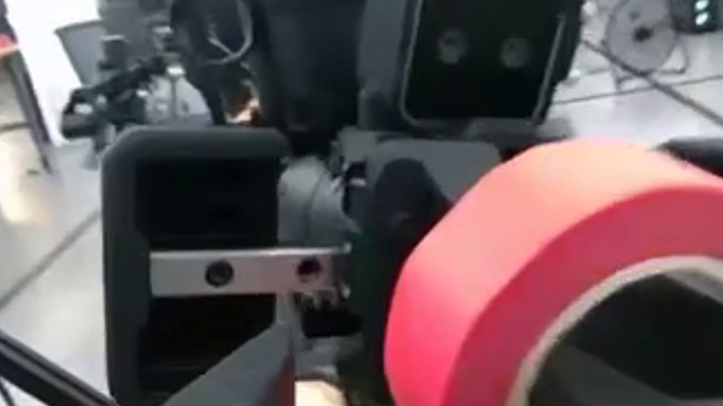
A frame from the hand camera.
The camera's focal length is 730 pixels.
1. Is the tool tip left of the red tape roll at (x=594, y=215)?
Yes.
